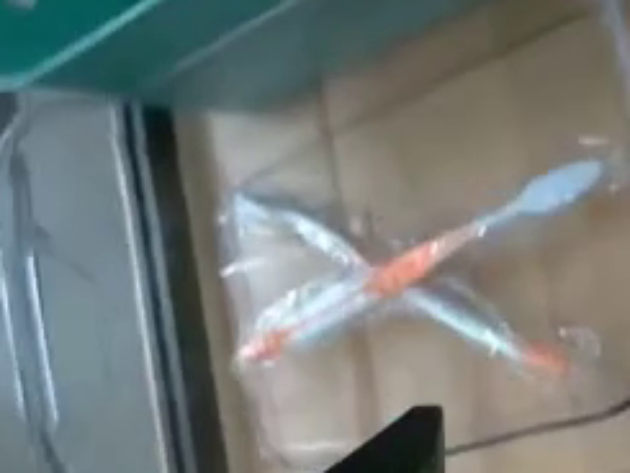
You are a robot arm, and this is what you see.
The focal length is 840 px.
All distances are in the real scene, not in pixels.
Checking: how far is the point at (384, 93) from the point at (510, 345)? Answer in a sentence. The distance separating the point at (384, 93) and the point at (510, 345) is roughly 13.2 centimeters.
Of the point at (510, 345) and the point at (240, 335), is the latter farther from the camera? Yes
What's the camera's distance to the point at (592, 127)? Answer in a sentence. The camera's distance to the point at (592, 127) comes out to 31.6 centimeters.
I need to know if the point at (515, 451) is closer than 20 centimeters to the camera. No
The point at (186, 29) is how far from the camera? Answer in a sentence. In camera coordinates, the point at (186, 29) has a depth of 32.3 centimeters.
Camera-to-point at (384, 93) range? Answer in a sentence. The camera is separated from the point at (384, 93) by 38.4 centimeters.
